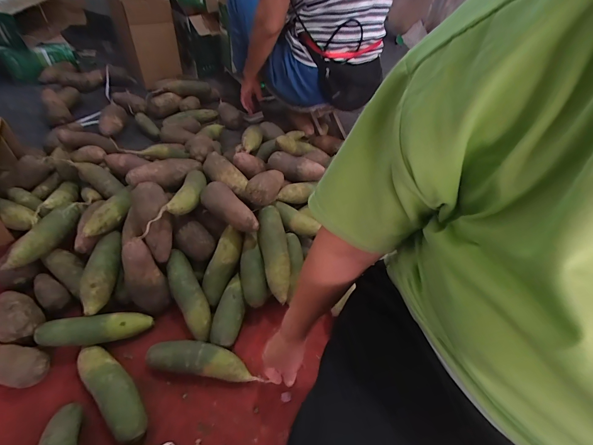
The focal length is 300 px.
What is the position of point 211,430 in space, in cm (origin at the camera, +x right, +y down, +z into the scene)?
(-15.2, 37.2, 53.7)

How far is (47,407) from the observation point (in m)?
0.549

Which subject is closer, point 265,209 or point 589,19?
point 589,19

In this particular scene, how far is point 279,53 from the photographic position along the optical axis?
3.066ft

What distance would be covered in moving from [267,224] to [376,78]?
709mm

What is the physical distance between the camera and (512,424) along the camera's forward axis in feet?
0.753

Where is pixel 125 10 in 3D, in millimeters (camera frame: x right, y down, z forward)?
(-680, -845, 1194)

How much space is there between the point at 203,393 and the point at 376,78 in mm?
1046

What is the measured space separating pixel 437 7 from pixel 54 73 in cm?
252.4

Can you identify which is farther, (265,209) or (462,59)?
(265,209)

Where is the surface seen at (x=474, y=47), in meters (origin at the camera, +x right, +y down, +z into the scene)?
(0.093, -0.091, 0.156)

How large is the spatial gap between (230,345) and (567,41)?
64.2cm

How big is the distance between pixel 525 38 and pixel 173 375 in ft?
2.289

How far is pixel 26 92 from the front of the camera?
124.9 centimetres

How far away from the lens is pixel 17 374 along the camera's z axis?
0.523 m

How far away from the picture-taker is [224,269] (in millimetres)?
671

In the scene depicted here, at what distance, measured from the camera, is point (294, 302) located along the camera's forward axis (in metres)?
0.440

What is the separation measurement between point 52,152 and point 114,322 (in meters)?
0.700

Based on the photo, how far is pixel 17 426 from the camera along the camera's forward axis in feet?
1.716

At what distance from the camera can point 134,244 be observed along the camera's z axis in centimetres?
60.9

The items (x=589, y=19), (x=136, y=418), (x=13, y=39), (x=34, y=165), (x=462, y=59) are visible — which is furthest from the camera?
(x=13, y=39)

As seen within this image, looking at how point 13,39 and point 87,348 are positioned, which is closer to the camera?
point 87,348

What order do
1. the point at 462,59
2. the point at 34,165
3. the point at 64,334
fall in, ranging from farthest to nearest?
1. the point at 34,165
2. the point at 64,334
3. the point at 462,59
